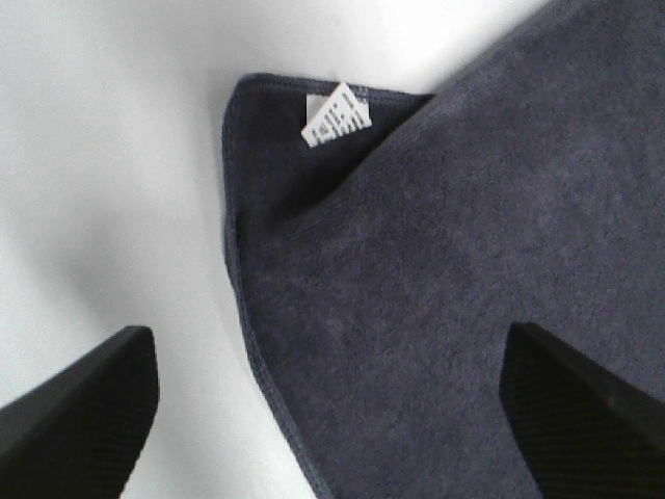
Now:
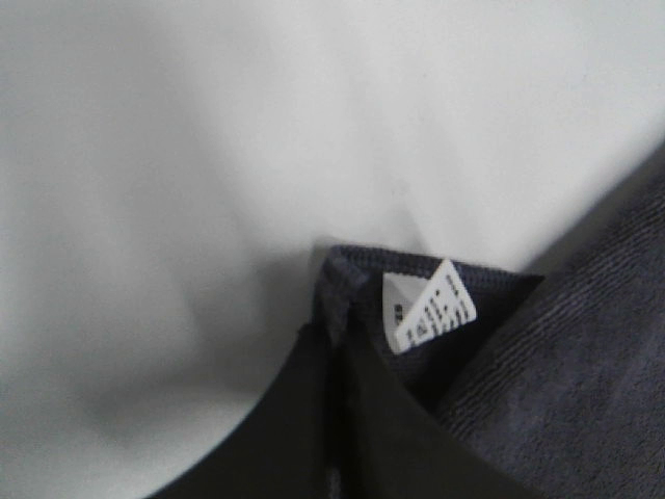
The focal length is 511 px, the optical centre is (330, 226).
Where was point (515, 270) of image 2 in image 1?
[423, 90]
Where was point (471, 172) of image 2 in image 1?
[382, 14]
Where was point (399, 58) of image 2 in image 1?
out of view
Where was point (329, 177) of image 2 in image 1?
[274, 15]
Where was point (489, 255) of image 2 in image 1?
[400, 77]
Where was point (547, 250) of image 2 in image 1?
[449, 75]
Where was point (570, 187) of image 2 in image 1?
[469, 28]
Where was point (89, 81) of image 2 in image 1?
out of view
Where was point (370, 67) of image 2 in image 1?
out of view
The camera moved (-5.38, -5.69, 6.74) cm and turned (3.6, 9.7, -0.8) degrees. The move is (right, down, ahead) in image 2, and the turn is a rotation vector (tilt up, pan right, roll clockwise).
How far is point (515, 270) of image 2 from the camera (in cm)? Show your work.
Same point in image 1: (423, 90)
Lens distortion: small
With the camera's turn undone = (423, 90) rotated by (-3.6, -9.7, 0.8) degrees = (336, 127)
Parallax in x = 336 - 515 = -179 px
Pixels from centre = 336 - 330 = 6 px
Depth = (focal length × move right - pixels from centre × move ahead) / parallax = (511 × (-5.38) - 6 × 6.74) / (-179) = (-2749.18 - 40.44) / (-179) = -2789.62 / (-179) = 15.6 cm
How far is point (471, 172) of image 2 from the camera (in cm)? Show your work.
Same point in image 1: (382, 14)
Lens distortion: small
With the camera's turn undone = (382, 14) rotated by (-3.6, -9.7, 0.8) degrees = (298, 52)
Parallax in x = 298 - 471 = -173 px
Pixels from centre = 298 - 330 = -32 px
Depth = (focal length × move right - pixels from centre × move ahead) / parallax = (511 × (-5.38) - (-32) × 6.74) / (-173) = (-2749.18 - (-215.68)) / (-173) = -2533.5 / (-173) = 14.6 cm
